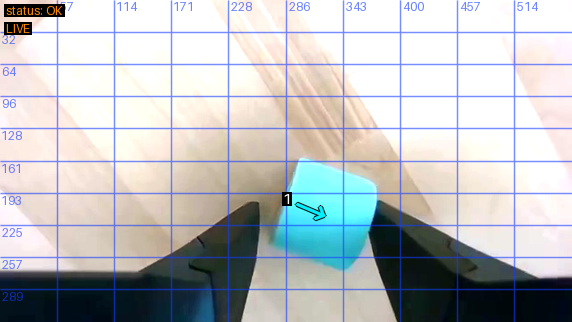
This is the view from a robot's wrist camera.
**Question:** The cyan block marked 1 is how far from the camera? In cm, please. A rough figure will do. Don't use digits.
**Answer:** nine centimetres

